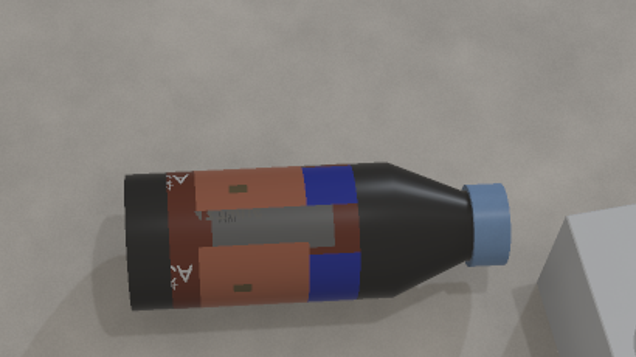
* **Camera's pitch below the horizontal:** 61 deg
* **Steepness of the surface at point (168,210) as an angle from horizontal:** 2 deg
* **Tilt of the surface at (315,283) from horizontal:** 73 deg
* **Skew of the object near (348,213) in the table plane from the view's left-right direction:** 5 deg
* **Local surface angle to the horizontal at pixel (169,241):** 27 deg
